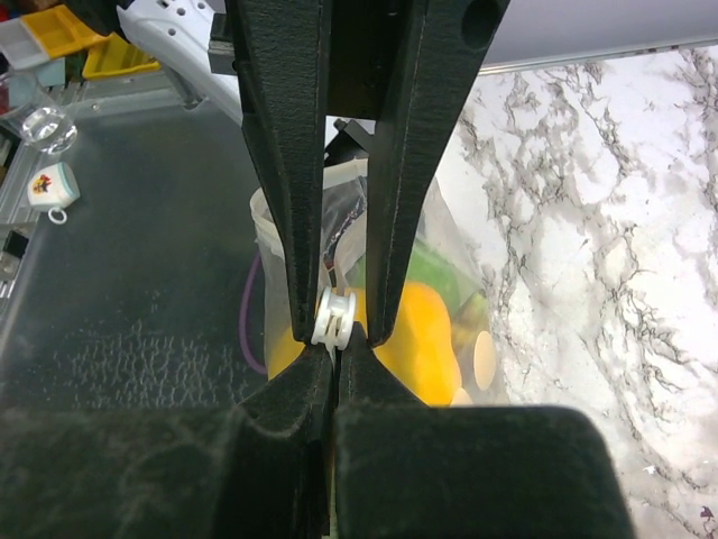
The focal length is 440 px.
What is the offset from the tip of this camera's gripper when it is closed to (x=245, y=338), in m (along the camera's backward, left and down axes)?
(-0.327, 0.121, 0.052)

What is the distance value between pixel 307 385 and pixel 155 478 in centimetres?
5.9

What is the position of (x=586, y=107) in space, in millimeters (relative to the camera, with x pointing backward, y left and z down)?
(-535, -275, -203)

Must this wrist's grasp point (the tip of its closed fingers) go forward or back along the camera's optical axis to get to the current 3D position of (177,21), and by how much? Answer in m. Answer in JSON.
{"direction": "forward", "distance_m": 0.202}

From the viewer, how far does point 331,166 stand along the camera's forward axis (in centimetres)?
37.9

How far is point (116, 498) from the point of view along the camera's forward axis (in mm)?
29

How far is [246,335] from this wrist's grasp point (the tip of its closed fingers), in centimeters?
35.5

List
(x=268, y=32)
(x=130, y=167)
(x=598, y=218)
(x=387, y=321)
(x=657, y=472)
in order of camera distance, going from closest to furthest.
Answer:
(x=268, y=32) < (x=387, y=321) < (x=657, y=472) < (x=598, y=218) < (x=130, y=167)

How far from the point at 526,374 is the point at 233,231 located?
0.372m

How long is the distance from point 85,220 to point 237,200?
0.733ft

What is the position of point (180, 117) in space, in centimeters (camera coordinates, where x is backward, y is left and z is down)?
(-65.6, 27.4, -23.3)

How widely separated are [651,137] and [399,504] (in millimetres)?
601

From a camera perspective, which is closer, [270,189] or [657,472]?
[270,189]

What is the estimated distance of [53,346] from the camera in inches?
20.52

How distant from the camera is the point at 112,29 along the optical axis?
1.202 feet

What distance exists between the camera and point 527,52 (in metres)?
0.618

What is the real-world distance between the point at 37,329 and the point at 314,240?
585 mm

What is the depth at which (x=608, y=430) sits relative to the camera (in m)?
0.383

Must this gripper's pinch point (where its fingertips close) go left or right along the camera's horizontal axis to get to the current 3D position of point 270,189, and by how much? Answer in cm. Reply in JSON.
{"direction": "left", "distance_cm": 2.0}

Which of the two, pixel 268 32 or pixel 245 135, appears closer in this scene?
pixel 268 32

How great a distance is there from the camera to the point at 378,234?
114mm

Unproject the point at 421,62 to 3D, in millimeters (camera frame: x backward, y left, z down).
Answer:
(-93, -12, -45)

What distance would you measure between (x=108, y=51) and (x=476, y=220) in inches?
75.89

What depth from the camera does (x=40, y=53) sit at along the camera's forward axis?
5.566 feet

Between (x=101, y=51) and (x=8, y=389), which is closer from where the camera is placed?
(x=8, y=389)

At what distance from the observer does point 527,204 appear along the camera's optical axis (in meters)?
0.491

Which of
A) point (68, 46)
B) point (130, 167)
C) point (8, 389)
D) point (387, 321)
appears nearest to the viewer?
point (387, 321)
